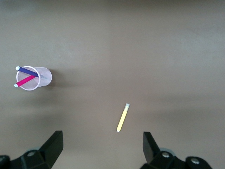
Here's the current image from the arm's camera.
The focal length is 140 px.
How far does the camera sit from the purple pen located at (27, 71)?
About 474mm
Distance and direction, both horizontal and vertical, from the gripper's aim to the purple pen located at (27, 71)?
Left: 289mm, up: 70mm
